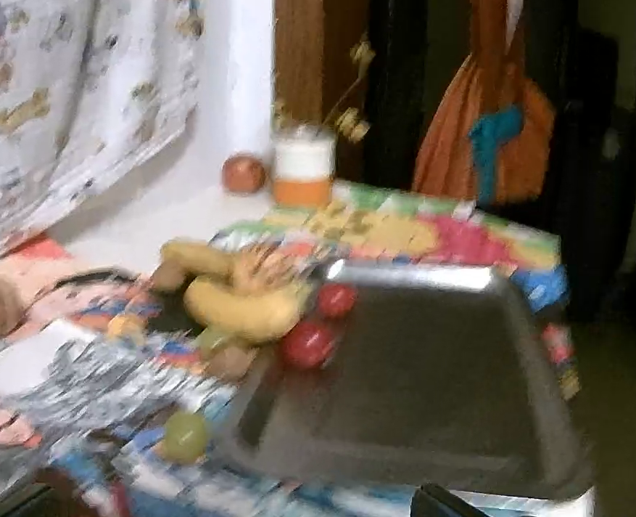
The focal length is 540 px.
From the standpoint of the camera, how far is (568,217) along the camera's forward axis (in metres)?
1.885

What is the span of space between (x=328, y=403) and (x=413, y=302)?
0.548 ft

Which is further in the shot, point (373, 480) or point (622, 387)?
point (622, 387)

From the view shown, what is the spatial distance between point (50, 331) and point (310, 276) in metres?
0.237

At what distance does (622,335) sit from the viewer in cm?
195.2

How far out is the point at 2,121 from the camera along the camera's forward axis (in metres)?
0.424

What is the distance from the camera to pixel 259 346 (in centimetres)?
37.1

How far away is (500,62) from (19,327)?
1174 millimetres

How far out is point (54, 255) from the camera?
1.697 feet

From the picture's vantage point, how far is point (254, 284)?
444 millimetres

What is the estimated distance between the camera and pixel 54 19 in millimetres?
450

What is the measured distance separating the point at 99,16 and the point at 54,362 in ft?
1.329

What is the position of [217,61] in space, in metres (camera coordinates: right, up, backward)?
(-0.141, 0.305, -0.782)

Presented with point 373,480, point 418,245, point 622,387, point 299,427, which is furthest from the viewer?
point 622,387

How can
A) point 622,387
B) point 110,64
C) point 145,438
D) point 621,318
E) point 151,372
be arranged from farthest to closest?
point 621,318
point 622,387
point 110,64
point 151,372
point 145,438

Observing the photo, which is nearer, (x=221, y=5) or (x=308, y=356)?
(x=308, y=356)

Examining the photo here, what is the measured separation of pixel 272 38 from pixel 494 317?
563mm

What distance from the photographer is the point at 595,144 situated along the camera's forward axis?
1.828 meters

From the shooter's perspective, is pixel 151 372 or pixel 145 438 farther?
pixel 151 372

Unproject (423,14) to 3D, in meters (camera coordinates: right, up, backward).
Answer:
(0.220, 0.489, -0.988)

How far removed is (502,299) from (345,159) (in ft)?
1.751

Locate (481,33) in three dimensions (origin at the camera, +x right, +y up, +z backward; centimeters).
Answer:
(37.7, 51.6, -111.4)

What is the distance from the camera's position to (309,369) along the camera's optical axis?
0.363m
